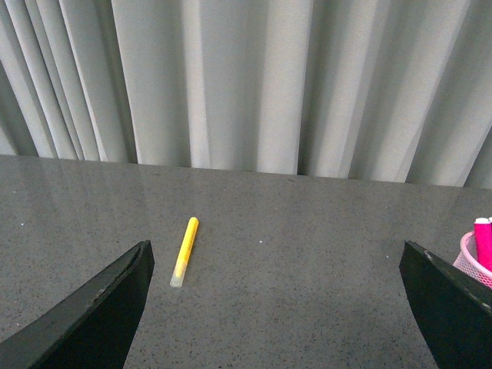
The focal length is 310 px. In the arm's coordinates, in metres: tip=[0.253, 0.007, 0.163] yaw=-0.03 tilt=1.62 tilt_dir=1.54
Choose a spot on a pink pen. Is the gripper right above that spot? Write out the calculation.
Pink pen: pixel (483, 241)
Spot straight below the gripper: below the picture
Error right in the picture ≈ 0.275 m
Error up in the picture ≈ 0.208 m
Picture right, in the arm's axes = (cos(yaw), sin(yaw)) = (cos(-0.03), sin(-0.03)) = (1.000, -0.030)
Picture up, in the arm's axes = (-sin(yaw), cos(yaw)) = (0.030, 1.000)
Move = error right * picture right + error up * picture up = 0.275 * (1.000, -0.030) + 0.208 * (0.030, 1.000) = (0.281, 0.200) m
New position = tip + move = (0.253, 0.007) + (0.281, 0.200) = (0.534, 0.207) m
Distance to move = sqrt(0.281^2 + 0.200^2) = 0.345 m
Lined up (within 0.02 m)? 0.345 >= 0.02, so no
